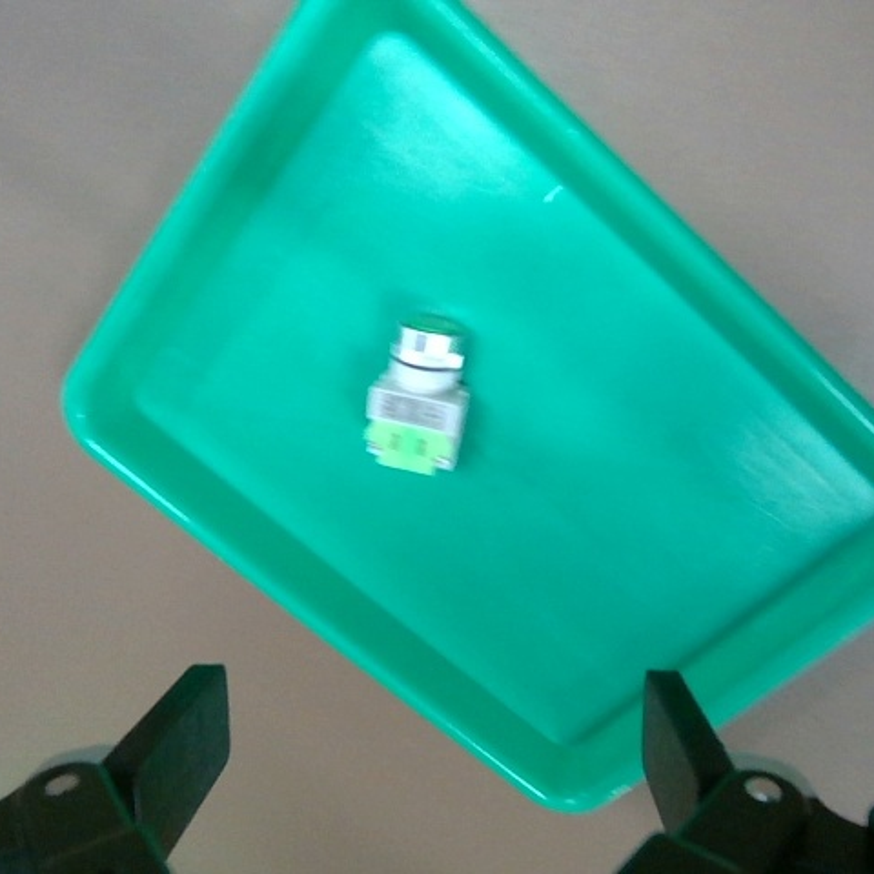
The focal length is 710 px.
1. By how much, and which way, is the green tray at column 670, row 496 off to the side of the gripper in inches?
3.8 to the right
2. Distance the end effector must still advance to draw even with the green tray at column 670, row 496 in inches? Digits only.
6.4
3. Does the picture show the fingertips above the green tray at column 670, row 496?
no
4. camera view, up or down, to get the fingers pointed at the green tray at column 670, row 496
up
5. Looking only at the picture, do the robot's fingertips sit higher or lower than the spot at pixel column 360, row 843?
higher
